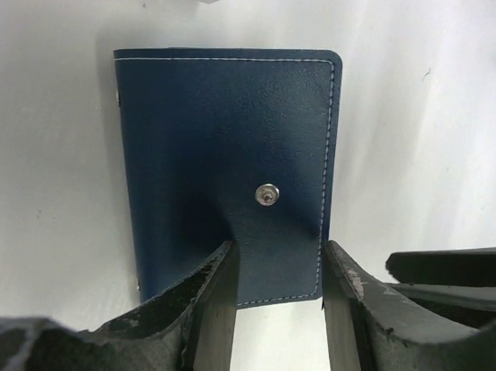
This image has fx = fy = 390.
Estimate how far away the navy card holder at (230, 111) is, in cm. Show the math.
Actual size: about 7.3 cm
Edge pixels: (127, 176), (331, 179)
Size in the image = sqrt((331 - 127)^2 + (179 - 176)^2) = 204 px
Depth = focal length * actual size / size in the image = 390 * 7.3 / 204 = 14.0 cm
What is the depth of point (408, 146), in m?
0.310
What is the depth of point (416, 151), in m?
0.323
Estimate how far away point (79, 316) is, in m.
0.144
